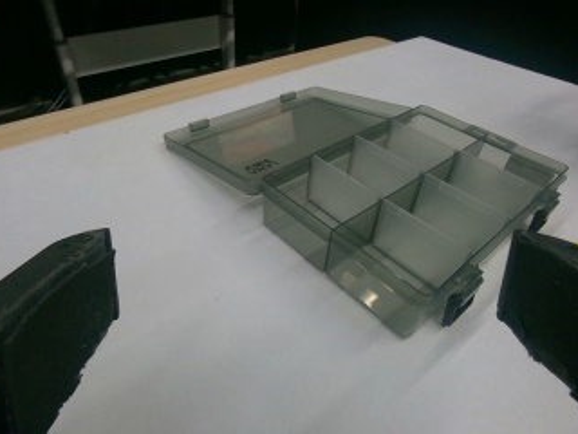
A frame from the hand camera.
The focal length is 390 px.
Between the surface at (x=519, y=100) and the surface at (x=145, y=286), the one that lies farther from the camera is the surface at (x=519, y=100).
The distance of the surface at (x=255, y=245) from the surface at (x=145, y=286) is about 7.8 cm.
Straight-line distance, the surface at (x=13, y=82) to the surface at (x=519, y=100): 165.1 cm.
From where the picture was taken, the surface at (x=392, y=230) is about 25.8 cm away.
